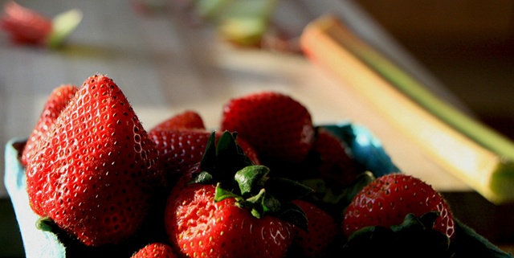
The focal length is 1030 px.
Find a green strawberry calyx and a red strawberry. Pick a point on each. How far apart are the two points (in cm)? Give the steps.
Green strawberry calyx: pixel (249, 182), depth: about 26.2 cm
Red strawberry: pixel (95, 166), depth: about 27.3 cm
Gap across the image: about 4.1 cm
Depth gap = 27.3 - 26.2 = 1.1 cm
Total distance = sqrt(gap across the image^2 + depth gap^2) = sqrt(4.1^2 + 1.1^2) = 4.2 cm
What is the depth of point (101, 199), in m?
0.273
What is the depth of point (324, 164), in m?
0.339
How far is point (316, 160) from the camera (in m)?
0.338
